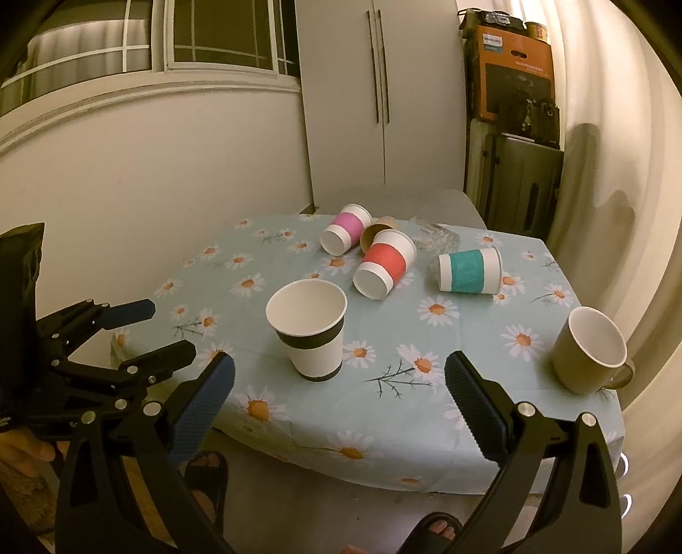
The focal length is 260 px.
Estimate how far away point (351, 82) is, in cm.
122.8
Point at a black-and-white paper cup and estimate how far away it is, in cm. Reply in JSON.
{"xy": [306, 312], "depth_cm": 23.3}
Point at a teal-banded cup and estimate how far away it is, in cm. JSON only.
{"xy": [474, 272], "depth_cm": 32.6}
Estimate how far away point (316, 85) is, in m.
1.288
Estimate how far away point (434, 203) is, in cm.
78.6
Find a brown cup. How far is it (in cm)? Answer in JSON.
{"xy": [387, 222], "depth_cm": 44.4}
